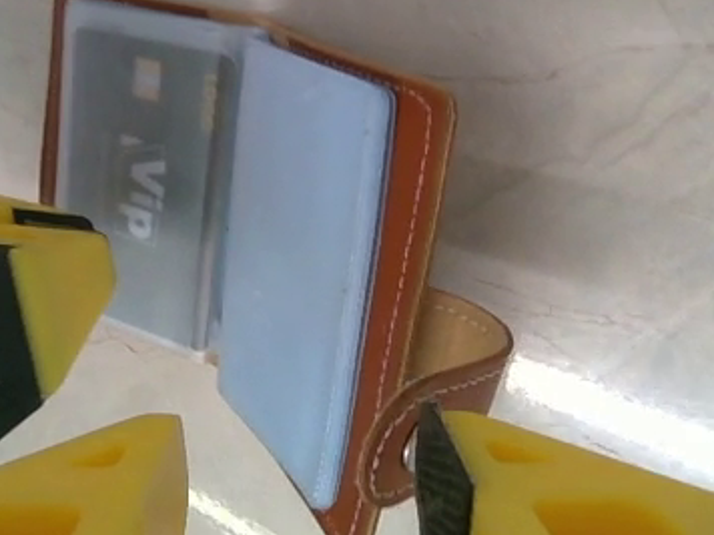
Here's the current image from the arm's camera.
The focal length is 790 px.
Input: If the arm jogs its gripper a bit to the right in the camera image, does that move it toward or away from the grey VIP card at (147, 95)?
Output: away from
Input: To set a sponge in the opposite half of the image from the grey VIP card at (147, 95), should the robot put it in the left or right half?
Output: right
